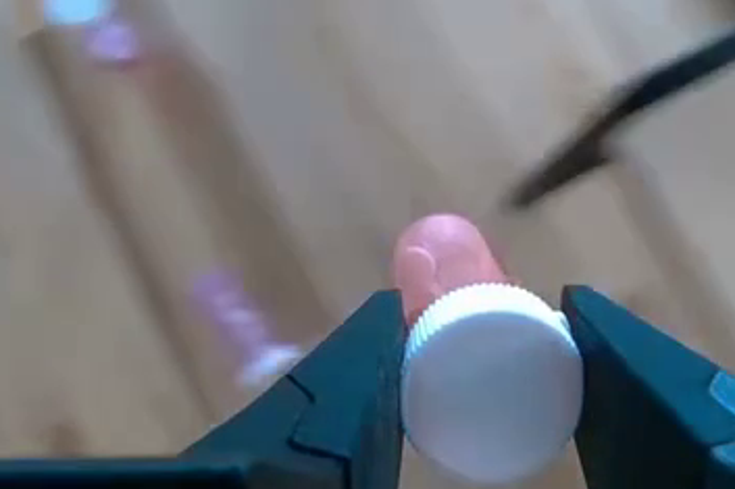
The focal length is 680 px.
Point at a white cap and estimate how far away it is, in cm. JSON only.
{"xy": [490, 367], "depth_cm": 9.0}
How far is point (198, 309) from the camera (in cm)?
36.3
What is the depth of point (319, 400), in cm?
6.8
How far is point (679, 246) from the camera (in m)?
0.239
